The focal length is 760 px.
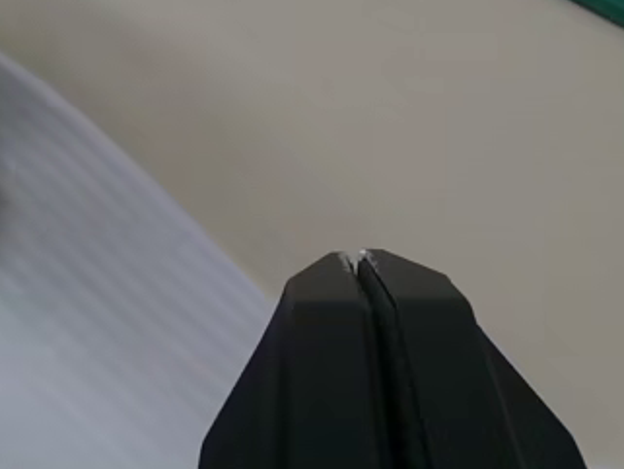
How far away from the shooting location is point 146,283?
14.3 centimetres

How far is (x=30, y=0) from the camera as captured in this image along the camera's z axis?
0.197 meters

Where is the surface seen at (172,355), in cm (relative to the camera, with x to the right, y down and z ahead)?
(-2.5, 2.1, 13.6)

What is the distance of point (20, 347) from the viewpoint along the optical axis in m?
0.136

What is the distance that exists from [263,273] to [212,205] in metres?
0.020

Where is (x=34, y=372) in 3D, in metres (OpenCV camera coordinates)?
(-0.049, 0.024, 0.133)

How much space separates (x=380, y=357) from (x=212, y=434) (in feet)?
0.057

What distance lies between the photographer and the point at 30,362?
5.28 inches

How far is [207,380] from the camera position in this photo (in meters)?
0.134

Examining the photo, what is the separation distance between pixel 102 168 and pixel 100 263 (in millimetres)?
21

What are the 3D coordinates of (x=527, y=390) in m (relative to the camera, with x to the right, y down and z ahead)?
(0.020, 0.014, 0.071)

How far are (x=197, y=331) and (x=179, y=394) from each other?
0.039 feet

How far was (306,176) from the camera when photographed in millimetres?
166

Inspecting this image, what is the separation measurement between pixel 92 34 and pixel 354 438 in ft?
0.511

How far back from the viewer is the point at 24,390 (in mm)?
131

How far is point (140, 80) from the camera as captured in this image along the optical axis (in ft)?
0.591

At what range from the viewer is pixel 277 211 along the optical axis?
159 mm
